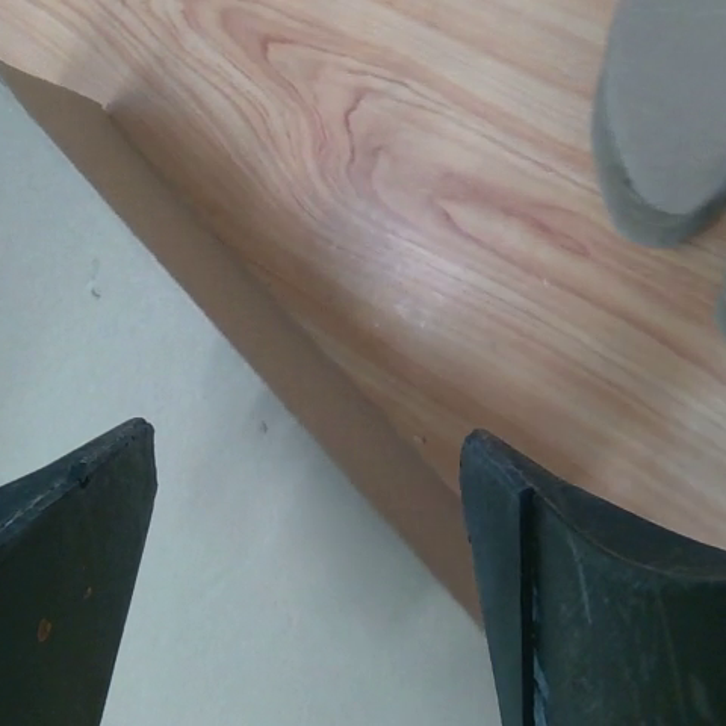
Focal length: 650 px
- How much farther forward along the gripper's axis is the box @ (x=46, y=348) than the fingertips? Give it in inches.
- 2 in.
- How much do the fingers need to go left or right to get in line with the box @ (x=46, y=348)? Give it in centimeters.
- Left: 8 cm.
